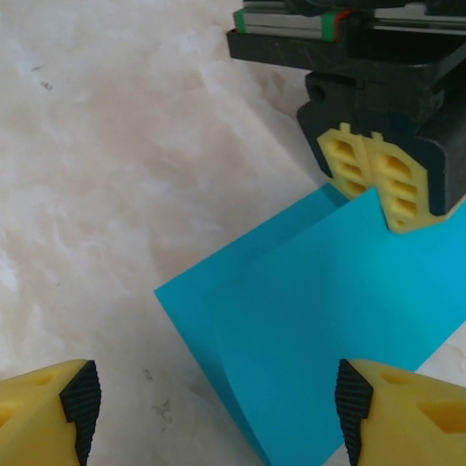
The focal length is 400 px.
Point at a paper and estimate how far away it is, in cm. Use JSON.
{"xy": [311, 291], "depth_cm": 13.8}
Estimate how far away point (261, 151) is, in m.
0.203
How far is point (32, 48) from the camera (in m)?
0.187
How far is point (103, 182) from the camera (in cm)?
17.6
